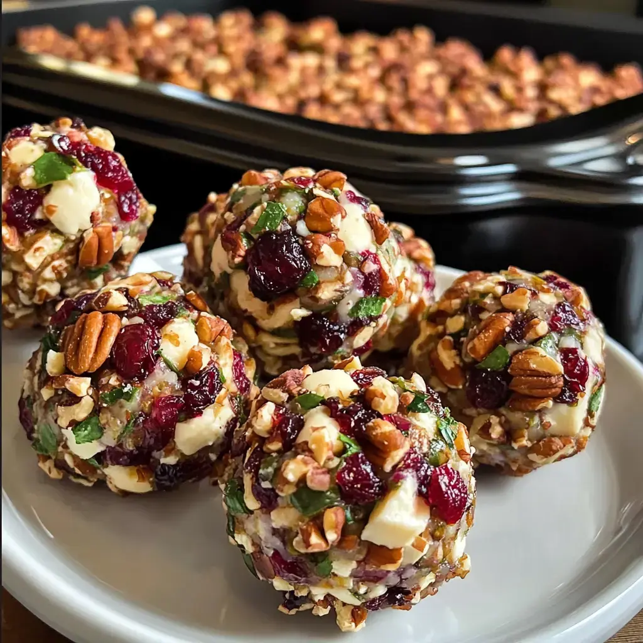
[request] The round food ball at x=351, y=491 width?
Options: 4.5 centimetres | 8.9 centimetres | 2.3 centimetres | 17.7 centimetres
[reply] 4.5 centimetres
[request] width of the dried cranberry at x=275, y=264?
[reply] 1.2 centimetres
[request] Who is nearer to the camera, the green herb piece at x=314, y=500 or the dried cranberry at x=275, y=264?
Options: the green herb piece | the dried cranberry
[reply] the green herb piece
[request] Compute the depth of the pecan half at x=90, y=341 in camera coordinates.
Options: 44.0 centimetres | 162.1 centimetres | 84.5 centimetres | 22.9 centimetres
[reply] 22.9 centimetres
